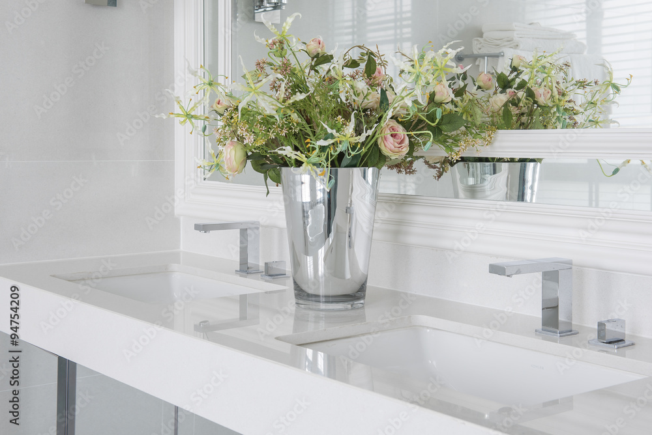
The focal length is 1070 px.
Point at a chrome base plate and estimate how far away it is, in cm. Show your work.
Pixel: (555, 333)
Opposite edges: (534, 331), (578, 333)
Apparent size = sqrt((578 - 534)^2 + (333 - 331)^2) = 44 px
Real size: about 6.6 cm
Depth = focal length * real size / apparent size = 1070 * 6.6 / 44 = 160.5 cm
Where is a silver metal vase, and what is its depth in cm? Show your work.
Pixel: (330, 235)
Opposite edges: (328, 309), (332, 168)
Apparent size = sqrt((332 - 328)^2 + (309 - 168)^2) = 141 px
Real size: about 22.8 cm
Depth = focal length * real size / apparent size = 1070 * 22.8 / 141 = 173.0 cm
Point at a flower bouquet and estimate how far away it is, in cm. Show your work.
Pixel: (333, 110)
Opposite edges: (169, 115), (476, 105)
Apparent size = sqrt((476 - 169)^2 + (115 - 105)^2) = 307 px
Real size: about 48.8 cm
Depth = focal length * real size / apparent size = 1070 * 48.8 / 307 = 170.1 cm
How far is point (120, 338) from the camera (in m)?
1.678
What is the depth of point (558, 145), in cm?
166.7
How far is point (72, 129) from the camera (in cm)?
227.4
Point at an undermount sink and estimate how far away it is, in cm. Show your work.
Pixel: (472, 365)
Opposite edges: (302, 344), (639, 378)
Apparent size = sqrt((639 - 302)^2 + (378 - 344)^2) = 339 px
Real size: about 51.2 cm
Depth = focal length * real size / apparent size = 1070 * 51.2 / 339 = 161.6 cm
